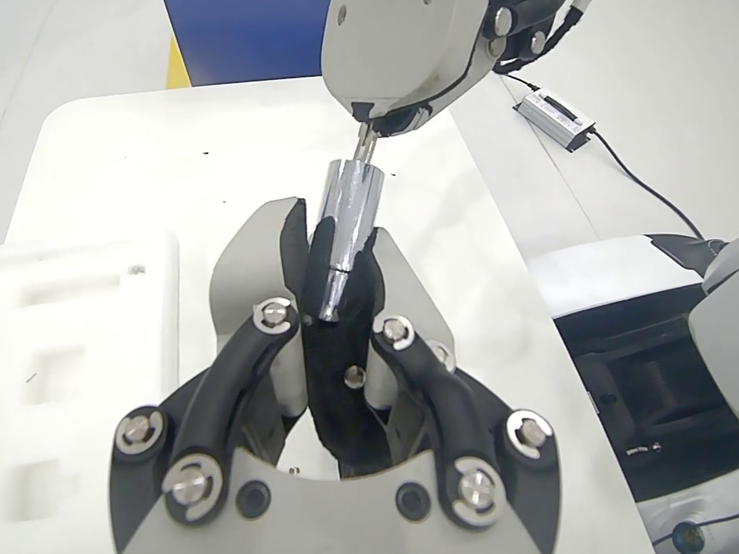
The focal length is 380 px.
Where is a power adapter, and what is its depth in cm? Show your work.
Position in the image: (541, 107)
Endpoints: (526, 95), (587, 140)
Size in the image = √((587 − 526)² + (140 − 95)²) = 76 px
True size ≈ 28.9 cm
Depth = focal length × true size / size in the image = 380 × 28.9 / 76 = 144.5 cm
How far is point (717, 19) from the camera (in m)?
2.021
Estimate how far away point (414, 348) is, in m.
0.083
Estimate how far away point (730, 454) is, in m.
0.541
